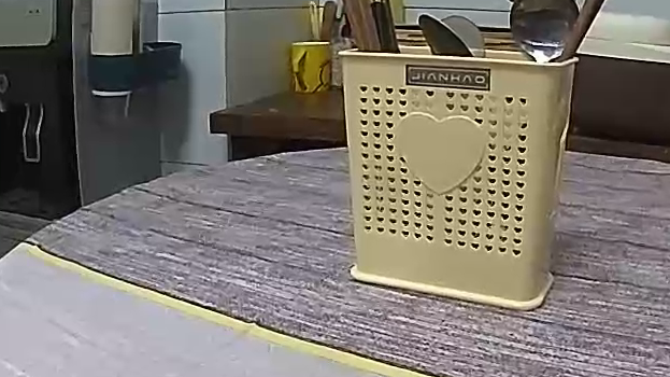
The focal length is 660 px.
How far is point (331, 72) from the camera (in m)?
1.377
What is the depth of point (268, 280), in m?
0.451
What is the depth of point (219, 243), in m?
0.513
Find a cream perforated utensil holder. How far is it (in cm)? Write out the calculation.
Pixel: (455, 144)
Opposite edges: (436, 293), (458, 57)
Size in the image = sqrt((458 - 436)**2 + (293 - 57)**2) = 237 px
Physical size ~ 15.3 cm
Depth = focal length * physical size / size in the image = 660 * 15.3 / 237 = 42.6 cm
